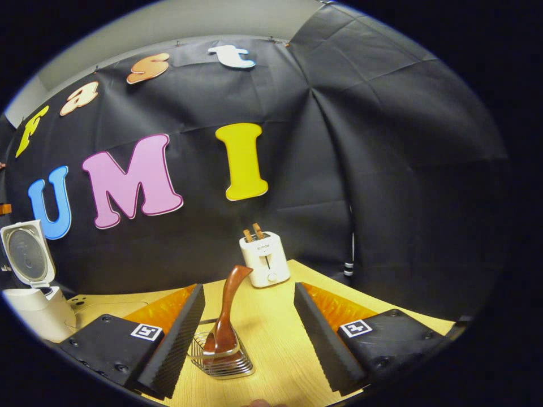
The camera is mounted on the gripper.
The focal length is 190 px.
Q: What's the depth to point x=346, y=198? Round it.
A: 70 cm
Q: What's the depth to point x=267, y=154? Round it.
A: 66 cm
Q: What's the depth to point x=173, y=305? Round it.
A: 9 cm
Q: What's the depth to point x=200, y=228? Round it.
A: 60 cm
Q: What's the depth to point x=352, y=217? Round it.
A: 69 cm
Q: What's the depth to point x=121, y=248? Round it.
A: 48 cm
